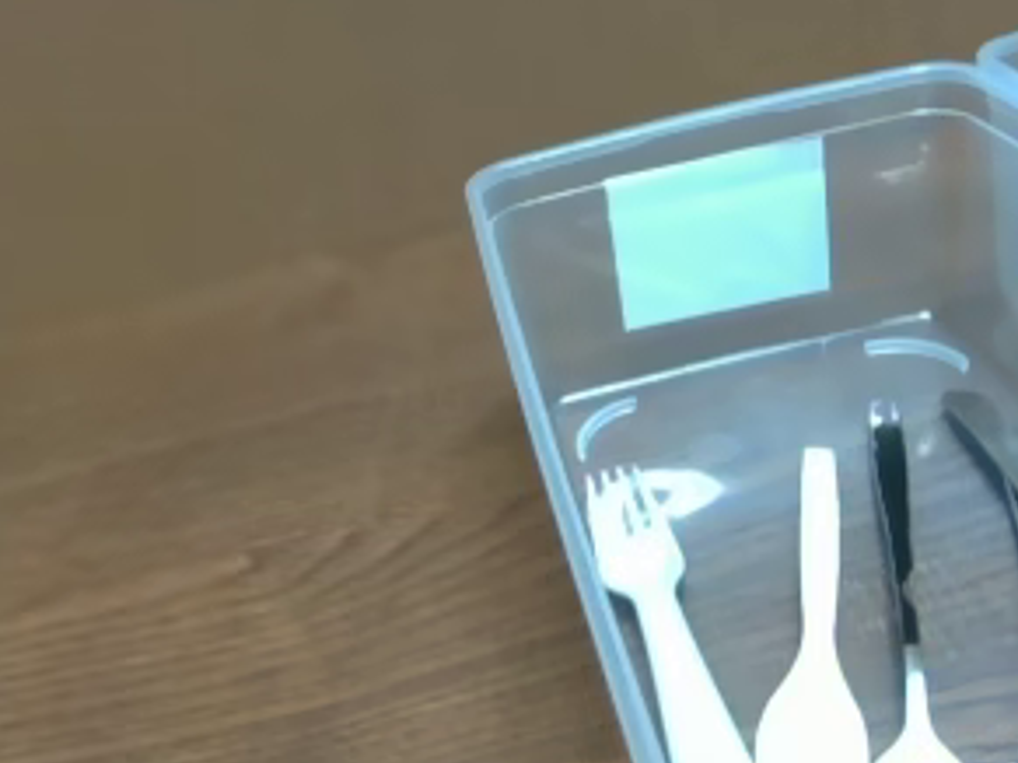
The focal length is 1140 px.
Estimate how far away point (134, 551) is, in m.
0.420
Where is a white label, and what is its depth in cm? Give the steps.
Location: (715, 239)
Opposite edges: (614, 254), (826, 212)
Apparent size = √((826 − 614)² + (254 − 212)²) = 216 px
Physical size ≈ 8.1 cm
Distance = focal length × physical size ÷ apparent size = 1140 × 8.1 ÷ 216 = 42.8 cm
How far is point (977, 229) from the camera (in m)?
0.416
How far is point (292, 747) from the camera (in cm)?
32.1
